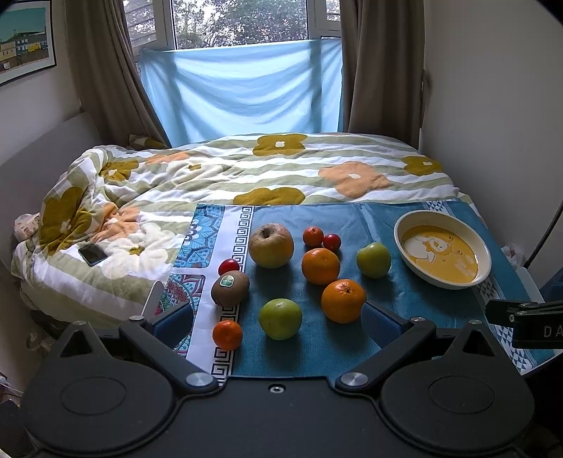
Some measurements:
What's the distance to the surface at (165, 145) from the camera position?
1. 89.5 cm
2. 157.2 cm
2
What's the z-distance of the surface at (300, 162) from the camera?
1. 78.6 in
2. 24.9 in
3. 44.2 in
3
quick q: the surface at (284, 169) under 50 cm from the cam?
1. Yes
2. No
2
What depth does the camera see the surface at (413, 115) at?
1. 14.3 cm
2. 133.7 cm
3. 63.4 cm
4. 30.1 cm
2
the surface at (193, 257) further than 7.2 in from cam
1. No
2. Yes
2
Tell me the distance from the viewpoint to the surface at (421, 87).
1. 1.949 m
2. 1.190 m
2
